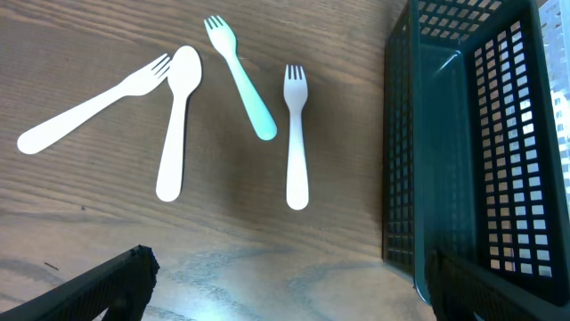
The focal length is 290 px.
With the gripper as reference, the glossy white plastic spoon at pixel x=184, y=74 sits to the left.
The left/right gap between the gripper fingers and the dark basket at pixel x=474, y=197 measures 20.3 cm right.
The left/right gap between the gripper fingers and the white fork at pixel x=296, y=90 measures 1.0 cm right.
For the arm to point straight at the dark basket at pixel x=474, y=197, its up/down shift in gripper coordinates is 10.0 cm down.
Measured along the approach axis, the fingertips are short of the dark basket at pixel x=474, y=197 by 19.1 cm.
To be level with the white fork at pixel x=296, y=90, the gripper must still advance 24.6 cm.
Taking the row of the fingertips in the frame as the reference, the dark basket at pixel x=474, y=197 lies above it.
